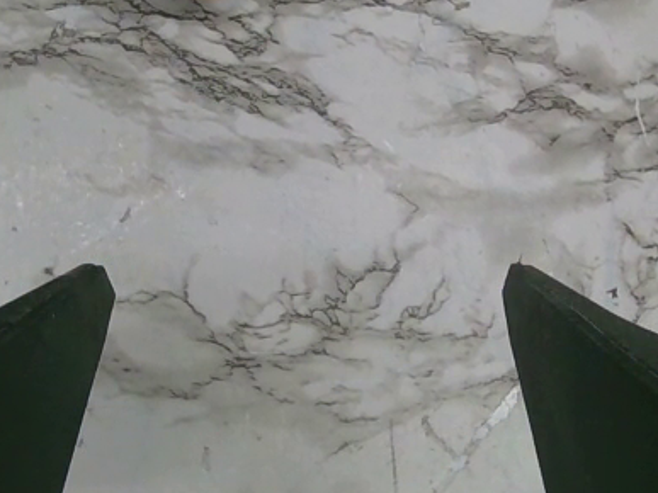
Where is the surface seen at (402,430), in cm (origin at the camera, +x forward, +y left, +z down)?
(30.7, -3.3, 8.3)

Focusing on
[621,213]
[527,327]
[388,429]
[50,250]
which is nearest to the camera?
[527,327]

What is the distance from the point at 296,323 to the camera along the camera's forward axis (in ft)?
0.96

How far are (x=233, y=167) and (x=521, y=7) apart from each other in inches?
6.58

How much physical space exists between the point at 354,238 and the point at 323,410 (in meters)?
0.08

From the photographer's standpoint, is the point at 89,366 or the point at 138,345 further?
the point at 138,345

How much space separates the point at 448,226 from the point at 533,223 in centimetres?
4.7

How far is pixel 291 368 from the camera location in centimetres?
29.1

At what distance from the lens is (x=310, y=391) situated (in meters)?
0.29

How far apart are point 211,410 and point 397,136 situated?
14.4cm

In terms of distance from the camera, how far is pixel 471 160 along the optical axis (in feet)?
1.04

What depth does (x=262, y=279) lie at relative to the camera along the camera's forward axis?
287 millimetres

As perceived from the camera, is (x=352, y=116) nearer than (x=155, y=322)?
No

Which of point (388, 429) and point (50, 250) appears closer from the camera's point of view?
point (50, 250)

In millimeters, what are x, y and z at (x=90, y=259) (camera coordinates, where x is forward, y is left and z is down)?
(266, 94, 5)

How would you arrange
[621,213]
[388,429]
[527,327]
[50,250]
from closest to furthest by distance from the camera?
[527,327], [50,250], [388,429], [621,213]

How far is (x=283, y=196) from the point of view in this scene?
289mm

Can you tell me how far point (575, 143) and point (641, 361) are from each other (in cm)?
26.7

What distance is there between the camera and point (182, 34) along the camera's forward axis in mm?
276

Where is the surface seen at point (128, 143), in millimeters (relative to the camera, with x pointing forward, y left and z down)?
(270, 82, -42)

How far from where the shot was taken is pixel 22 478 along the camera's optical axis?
0.366 ft

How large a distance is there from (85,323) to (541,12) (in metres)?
0.28

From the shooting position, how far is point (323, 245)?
0.968ft
